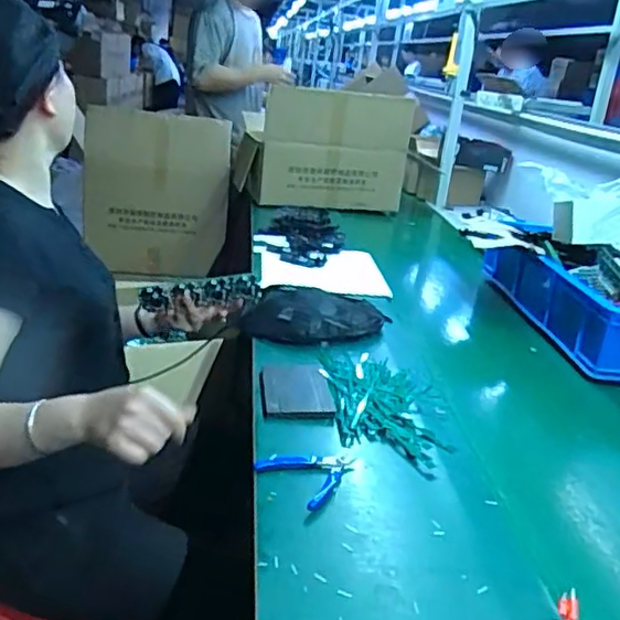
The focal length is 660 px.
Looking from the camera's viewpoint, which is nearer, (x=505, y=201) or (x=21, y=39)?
(x=21, y=39)

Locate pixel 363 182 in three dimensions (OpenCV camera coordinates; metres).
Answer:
(0.170, -0.404, 2.106)

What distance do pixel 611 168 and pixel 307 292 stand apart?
121.3cm

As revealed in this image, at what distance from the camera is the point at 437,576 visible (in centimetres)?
67.8

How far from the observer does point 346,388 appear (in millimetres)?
1028

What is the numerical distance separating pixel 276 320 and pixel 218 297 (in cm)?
19.7

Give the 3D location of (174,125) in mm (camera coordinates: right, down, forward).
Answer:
(-450, -616, 2213)

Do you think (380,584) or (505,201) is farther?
(505,201)

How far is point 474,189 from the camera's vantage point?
2.449 meters

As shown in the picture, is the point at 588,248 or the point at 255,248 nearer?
the point at 588,248

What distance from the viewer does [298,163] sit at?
2035 millimetres

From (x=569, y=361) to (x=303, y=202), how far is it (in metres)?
1.147

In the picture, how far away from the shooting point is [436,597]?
650 mm

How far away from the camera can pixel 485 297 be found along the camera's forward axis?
1582 mm

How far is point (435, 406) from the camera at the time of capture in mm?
1009

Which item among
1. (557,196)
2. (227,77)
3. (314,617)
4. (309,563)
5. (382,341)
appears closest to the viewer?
(314,617)

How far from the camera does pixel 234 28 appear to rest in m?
2.358

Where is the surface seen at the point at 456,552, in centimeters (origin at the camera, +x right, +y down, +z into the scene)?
(15.7, 26.1, 71.6)

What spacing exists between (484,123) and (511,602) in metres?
2.075

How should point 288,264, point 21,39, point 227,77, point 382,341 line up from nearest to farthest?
1. point 21,39
2. point 382,341
3. point 288,264
4. point 227,77

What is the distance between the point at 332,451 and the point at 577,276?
2.094ft

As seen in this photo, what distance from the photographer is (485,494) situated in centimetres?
82.3

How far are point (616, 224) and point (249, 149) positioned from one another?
1209 millimetres
